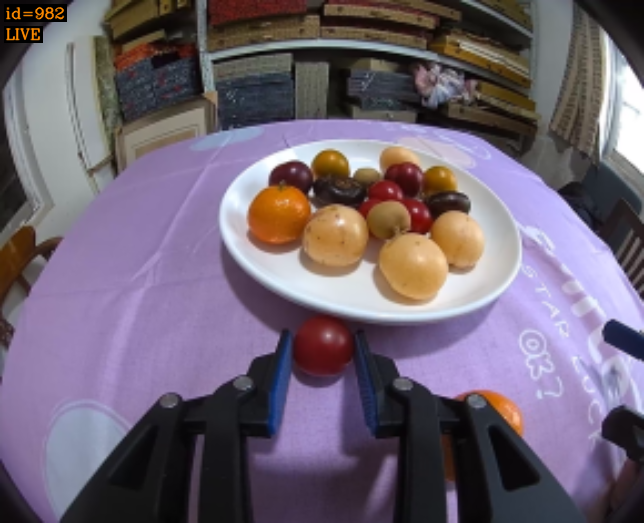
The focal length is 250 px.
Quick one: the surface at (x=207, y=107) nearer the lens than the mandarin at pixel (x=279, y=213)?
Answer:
no
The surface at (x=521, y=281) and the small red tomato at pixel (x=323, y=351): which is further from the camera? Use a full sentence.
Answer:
Between the surface at (x=521, y=281) and the small red tomato at pixel (x=323, y=351), the one lying at greater depth is the surface at (x=521, y=281).
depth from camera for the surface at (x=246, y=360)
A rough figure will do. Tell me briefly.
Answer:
The camera depth at the surface at (x=246, y=360) is 134 mm.
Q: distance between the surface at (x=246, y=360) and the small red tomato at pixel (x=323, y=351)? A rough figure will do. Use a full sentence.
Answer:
As the crow flies, the surface at (x=246, y=360) to the small red tomato at pixel (x=323, y=351) is 52 mm.
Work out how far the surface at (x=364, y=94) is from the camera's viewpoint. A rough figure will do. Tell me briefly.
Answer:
The surface at (x=364, y=94) sits 989 mm from the camera.
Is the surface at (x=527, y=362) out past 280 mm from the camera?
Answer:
no
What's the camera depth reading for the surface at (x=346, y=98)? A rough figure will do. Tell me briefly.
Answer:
The surface at (x=346, y=98) is at a depth of 1074 mm.
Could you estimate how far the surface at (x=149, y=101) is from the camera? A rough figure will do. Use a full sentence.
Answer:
The picture puts the surface at (x=149, y=101) at a depth of 870 mm.
